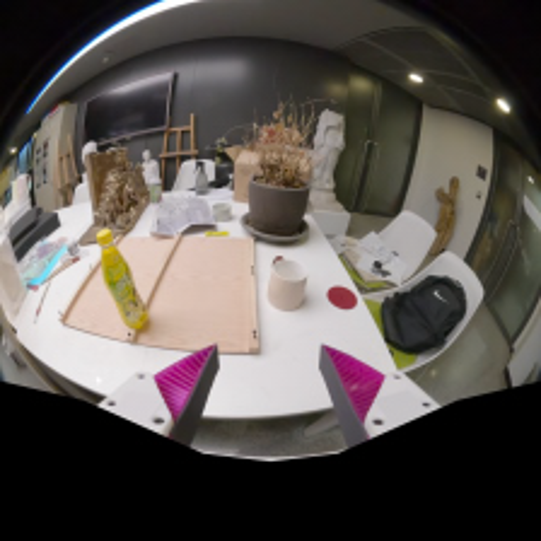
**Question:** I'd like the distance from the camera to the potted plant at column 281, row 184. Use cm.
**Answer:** 70.2 cm.

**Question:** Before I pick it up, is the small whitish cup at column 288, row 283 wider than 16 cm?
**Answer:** No.

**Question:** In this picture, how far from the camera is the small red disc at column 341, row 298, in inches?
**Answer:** 22.4 in.

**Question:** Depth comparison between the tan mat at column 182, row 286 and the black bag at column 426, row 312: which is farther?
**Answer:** The black bag.

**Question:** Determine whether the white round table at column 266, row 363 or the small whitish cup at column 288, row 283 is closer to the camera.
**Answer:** The white round table.

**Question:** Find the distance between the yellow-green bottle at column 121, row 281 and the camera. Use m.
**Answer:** 0.314 m.

